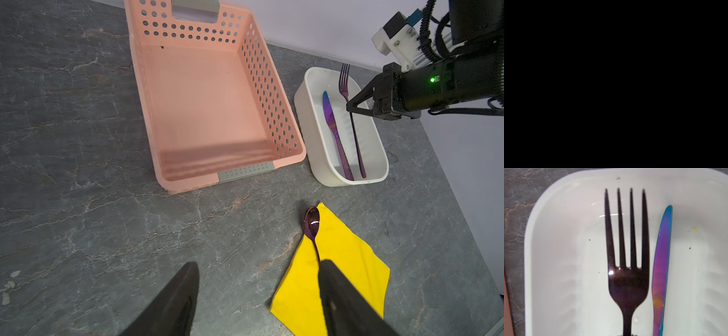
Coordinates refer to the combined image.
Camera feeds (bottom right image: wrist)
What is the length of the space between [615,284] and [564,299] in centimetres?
8.9

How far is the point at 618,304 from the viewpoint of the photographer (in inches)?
3.44

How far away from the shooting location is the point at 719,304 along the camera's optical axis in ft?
0.44

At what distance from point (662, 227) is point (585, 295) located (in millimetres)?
108

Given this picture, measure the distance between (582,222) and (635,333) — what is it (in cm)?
12.9

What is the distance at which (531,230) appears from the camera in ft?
0.38

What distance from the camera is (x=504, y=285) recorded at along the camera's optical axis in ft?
0.63

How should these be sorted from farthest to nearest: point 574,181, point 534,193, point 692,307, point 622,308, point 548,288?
point 534,193
point 692,307
point 548,288
point 574,181
point 622,308

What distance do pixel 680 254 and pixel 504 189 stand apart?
21.3cm

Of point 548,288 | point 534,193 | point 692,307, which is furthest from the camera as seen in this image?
point 534,193

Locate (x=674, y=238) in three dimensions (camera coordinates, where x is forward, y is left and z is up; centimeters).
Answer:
(15.6, -6.0, 1.3)

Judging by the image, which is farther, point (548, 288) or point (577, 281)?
point (577, 281)

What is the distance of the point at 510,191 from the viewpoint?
19.2 centimetres

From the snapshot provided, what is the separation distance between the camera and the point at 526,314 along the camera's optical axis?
4.68 inches

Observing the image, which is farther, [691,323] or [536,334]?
[691,323]

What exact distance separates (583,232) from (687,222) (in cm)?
11.0

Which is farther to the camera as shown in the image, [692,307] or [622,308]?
[692,307]

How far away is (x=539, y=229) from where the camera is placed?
11.7 cm

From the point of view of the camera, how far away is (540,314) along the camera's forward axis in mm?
125

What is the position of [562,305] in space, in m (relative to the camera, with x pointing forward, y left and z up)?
(0.152, 0.051, -0.049)

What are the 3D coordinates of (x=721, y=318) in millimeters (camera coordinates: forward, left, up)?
(130, -93, -55)

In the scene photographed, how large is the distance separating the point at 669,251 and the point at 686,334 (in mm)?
87

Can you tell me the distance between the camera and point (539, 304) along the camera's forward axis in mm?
125
